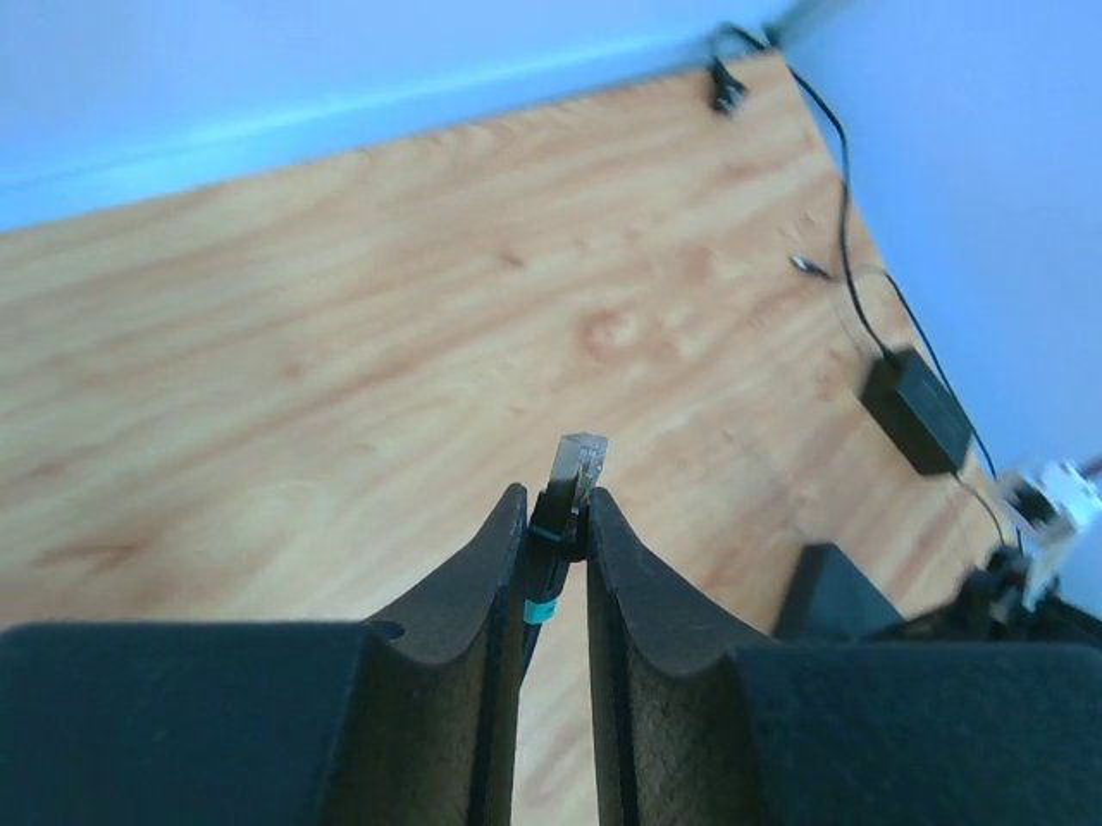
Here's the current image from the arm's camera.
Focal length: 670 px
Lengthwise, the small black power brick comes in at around 4.5 inches.
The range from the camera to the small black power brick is 21.7 inches.
